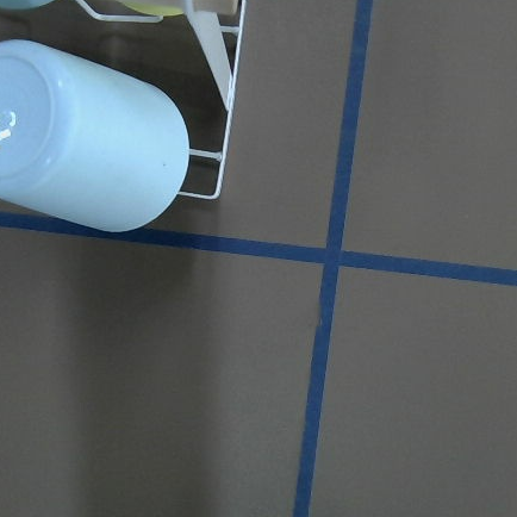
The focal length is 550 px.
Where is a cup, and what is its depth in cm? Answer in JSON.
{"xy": [57, 135], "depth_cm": 18.9}
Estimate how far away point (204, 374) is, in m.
0.35
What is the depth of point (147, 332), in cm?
35.5
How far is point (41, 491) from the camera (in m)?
0.36
